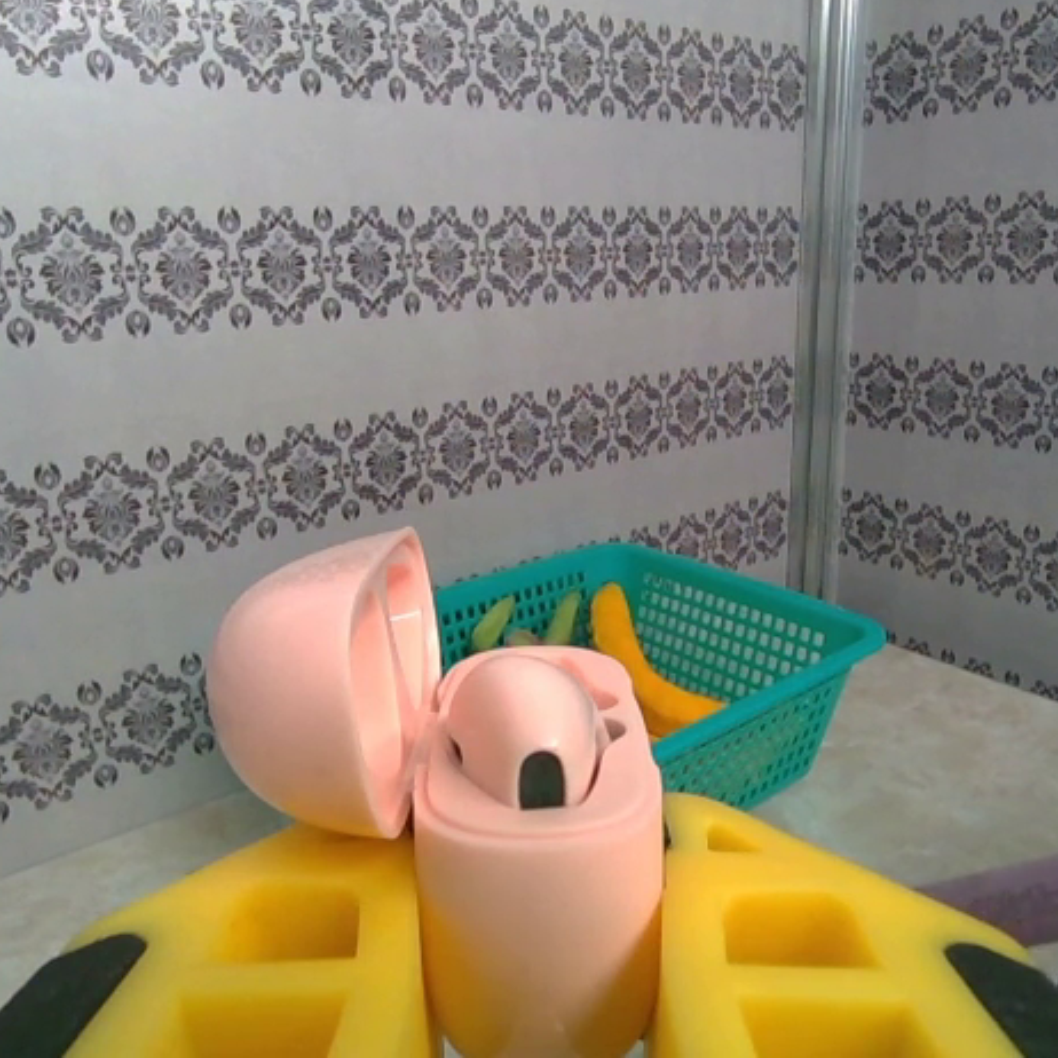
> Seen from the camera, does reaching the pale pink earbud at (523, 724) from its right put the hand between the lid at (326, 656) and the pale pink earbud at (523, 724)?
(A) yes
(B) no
(B) no
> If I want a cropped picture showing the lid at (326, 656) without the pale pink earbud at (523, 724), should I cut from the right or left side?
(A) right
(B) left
(A) right
